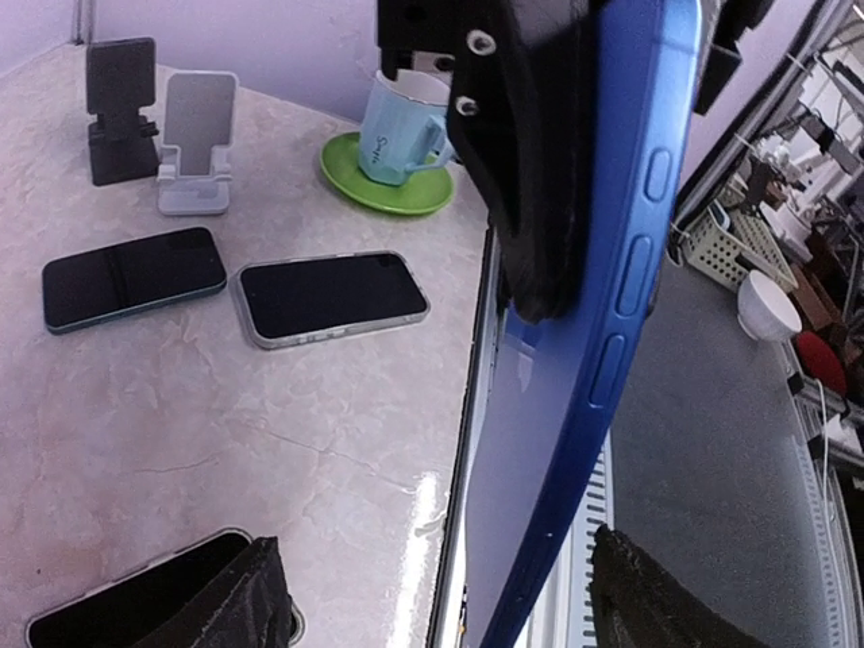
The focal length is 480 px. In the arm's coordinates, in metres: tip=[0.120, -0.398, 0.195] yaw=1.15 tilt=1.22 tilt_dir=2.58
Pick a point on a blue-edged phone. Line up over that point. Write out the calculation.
Blue-edged phone: pixel (562, 367)
Going straight down, the gripper lands at: (323, 629)
Gap right in the image ≈ 0.004 m
Gap up in the image ≈ 0.020 m
Image right, in the arm's axes = (cos(yaw), sin(yaw)) = (cos(1.15), sin(1.15)) = (0.408, 0.913)
Image up, in the arm's axes = (-sin(yaw), cos(yaw)) = (-0.913, 0.408)
Move = gap right × image right + gap up × image up = 0.004 × (0.408, 0.913) + 0.020 × (-0.913, 0.408) = (-0.017, 0.012) m
New position = tip + move = (0.120, -0.398) + (-0.017, 0.012) = (0.103, -0.386) m
Distance to move = √((-0.017)² + 0.012²) = 0.021 m
Already lined up (within 0.02 m)? 0.021 ≥ 0.02, so no
